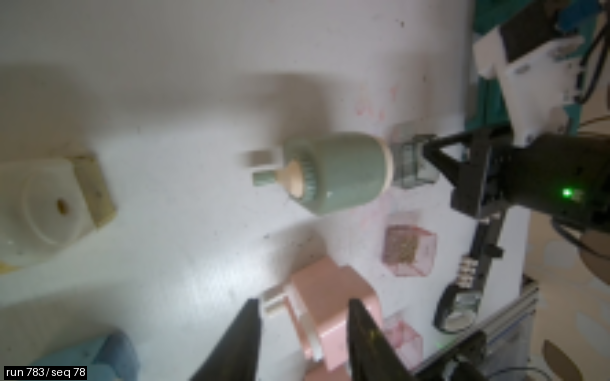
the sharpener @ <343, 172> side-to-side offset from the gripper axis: 2.7 centimetres right
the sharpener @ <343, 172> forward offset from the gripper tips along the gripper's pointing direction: 7.1 centimetres
